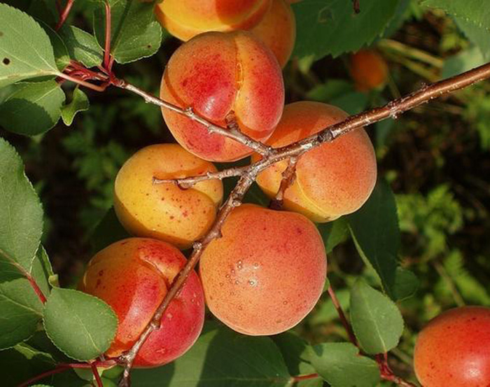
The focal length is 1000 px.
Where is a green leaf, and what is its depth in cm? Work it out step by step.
Location: (378, 234)
Opposite edges: (378, 181), (392, 297)
Apparent span = √((392 - 378)² + (297 - 181)²) = 117 px
Actual span ≈ 4.9 cm
Depth = focal length · actual span / apparent span = 1000 · 4.9 / 117 = 41.9 cm
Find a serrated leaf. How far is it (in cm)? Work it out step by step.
Location: (220, 364)
Opposite edges: (132, 372), (282, 358)
Apparent span = √((282 - 132)² + (372 - 358)²) = 151 px
Actual span ≈ 6.0 cm
Depth = focal length · actual span / apparent span = 1000 · 6.0 / 151 = 39.7 cm
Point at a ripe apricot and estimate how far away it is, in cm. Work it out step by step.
Location: (223, 91)
Opposite edges: (197, 155), (248, 32)
Apparent span = √((248 - 197)² + (155 - 32)²) = 133 px
Actual span ≈ 4.4 cm
Depth = focal length · actual span / apparent span = 1000 · 4.4 / 133 = 33.1 cm
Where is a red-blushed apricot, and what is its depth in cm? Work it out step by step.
Location: (264, 270)
Opposite edges: (229, 326), (297, 214)
Apparent span = √((297 - 229)² + (326 - 214)²) = 131 px
Actual span ≈ 4.4 cm
Depth = focal length · actual span / apparent span = 1000 · 4.4 / 131 = 33.6 cm
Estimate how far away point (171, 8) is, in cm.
34.6
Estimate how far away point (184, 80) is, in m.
0.324
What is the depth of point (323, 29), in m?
0.450
